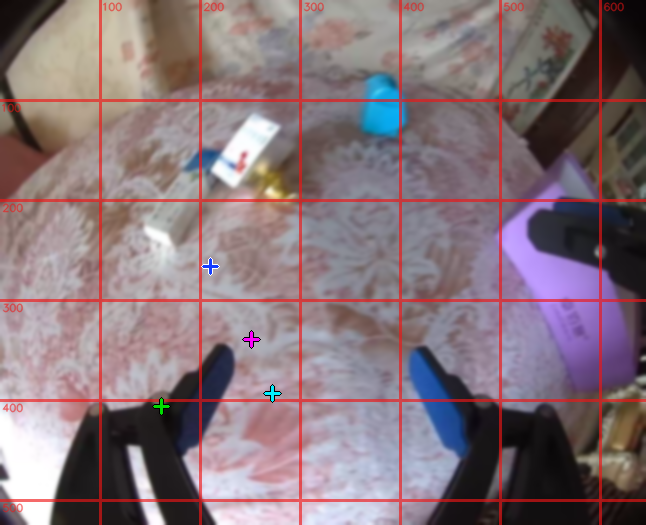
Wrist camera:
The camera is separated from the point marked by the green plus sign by 0.06 m.
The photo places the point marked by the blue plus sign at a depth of 0.20 m.
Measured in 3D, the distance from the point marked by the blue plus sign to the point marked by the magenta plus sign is 0.07 m.
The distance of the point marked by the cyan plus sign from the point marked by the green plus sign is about 0.12 m.
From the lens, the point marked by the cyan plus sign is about 0.17 m away.
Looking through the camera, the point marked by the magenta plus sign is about 0.18 m away.
